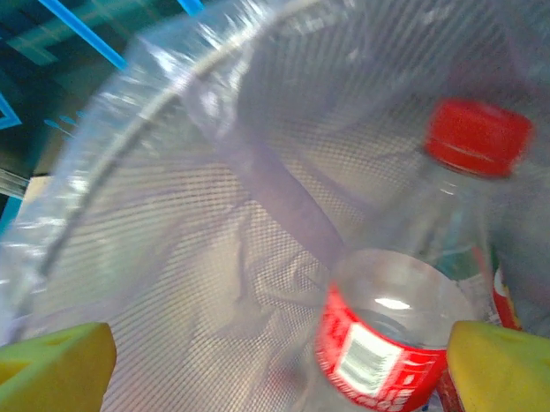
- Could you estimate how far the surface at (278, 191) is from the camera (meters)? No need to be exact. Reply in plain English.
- The distance between the lens and the surface at (278, 191) is 0.15 m.
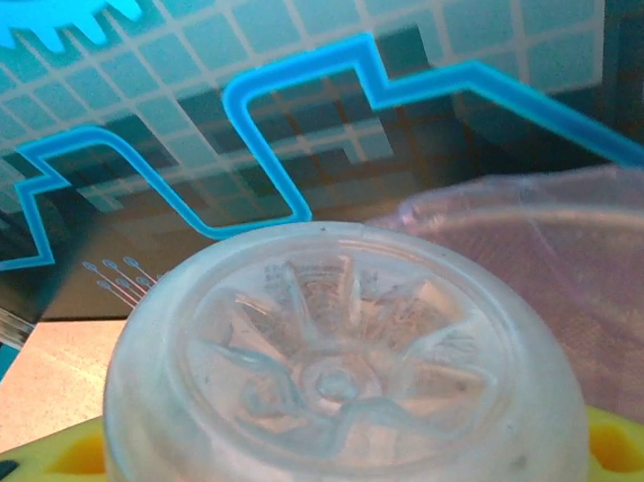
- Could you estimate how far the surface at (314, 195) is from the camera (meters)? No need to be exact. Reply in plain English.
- The distance between the lens and the surface at (314, 195) is 0.36 m.
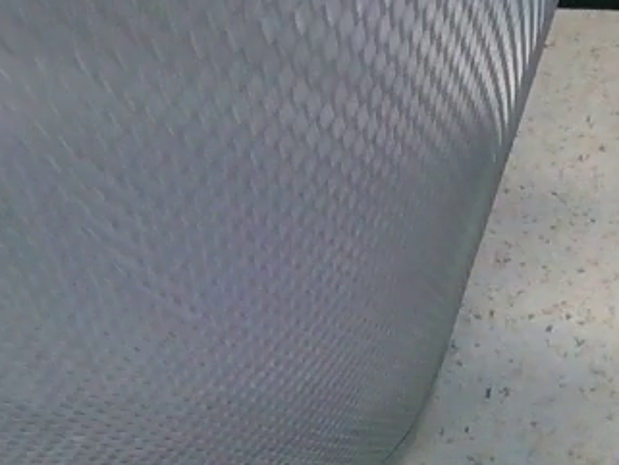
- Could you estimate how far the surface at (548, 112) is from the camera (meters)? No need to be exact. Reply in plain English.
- The distance between the lens and the surface at (548, 112) is 0.40 m.
